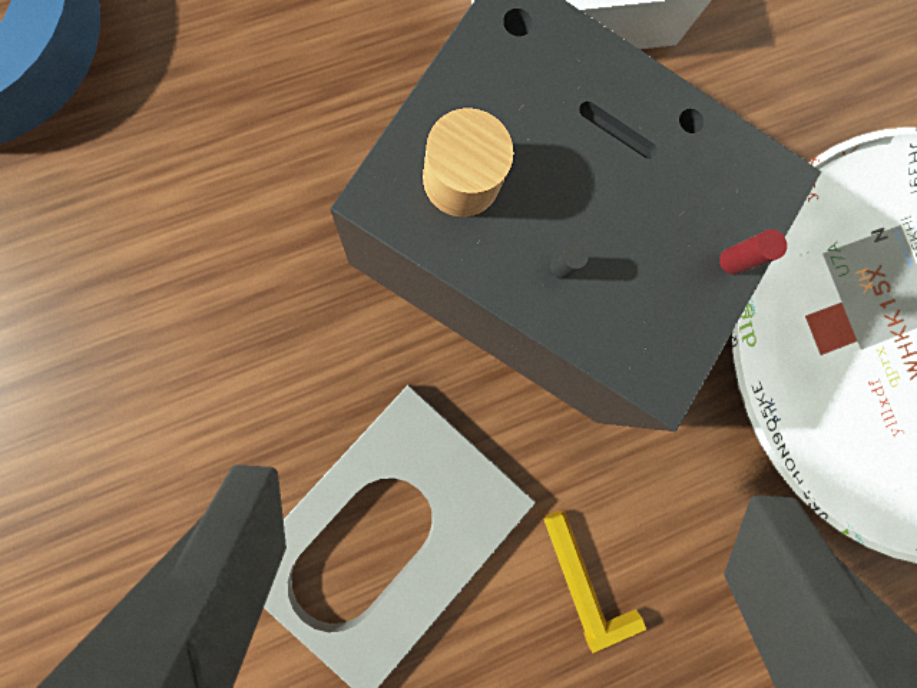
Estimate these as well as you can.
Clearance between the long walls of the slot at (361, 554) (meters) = 0.033
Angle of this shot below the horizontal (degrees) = 82
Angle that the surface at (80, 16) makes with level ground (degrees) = 90
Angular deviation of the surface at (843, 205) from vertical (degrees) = 73
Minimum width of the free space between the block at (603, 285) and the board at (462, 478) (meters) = 0.028
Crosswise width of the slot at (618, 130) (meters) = 0.005
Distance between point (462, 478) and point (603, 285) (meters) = 0.094
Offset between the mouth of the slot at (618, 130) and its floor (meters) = 0.004
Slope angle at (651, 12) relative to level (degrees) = 90
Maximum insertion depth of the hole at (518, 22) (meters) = 0.007
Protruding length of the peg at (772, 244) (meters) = 0.019
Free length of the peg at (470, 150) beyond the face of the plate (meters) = 0.020
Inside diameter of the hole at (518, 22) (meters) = 0.009
